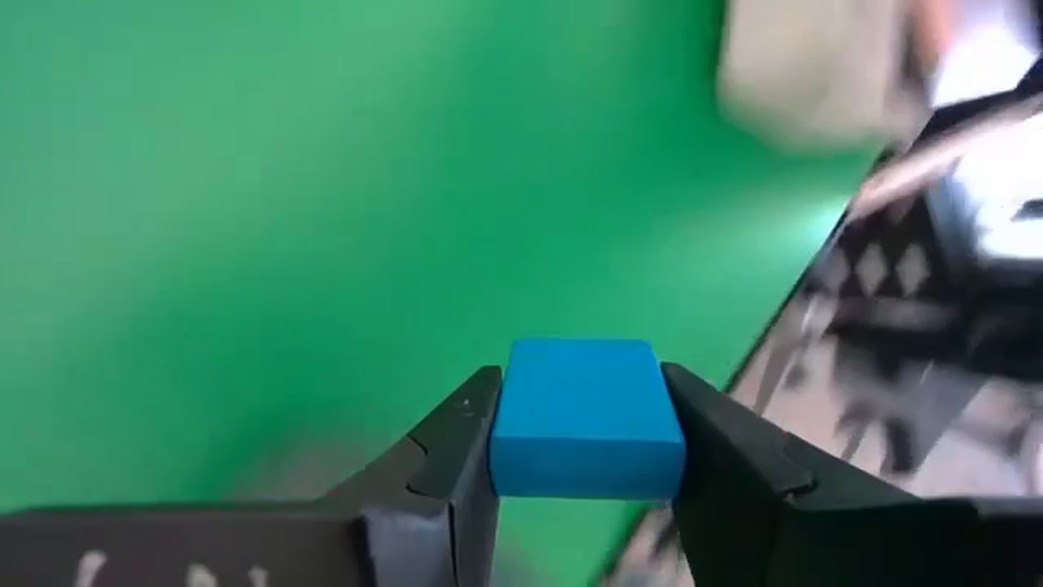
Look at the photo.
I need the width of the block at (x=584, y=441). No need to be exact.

Best guess: 3 centimeters.

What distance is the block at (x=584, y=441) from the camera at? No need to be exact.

Close to 8 centimeters.

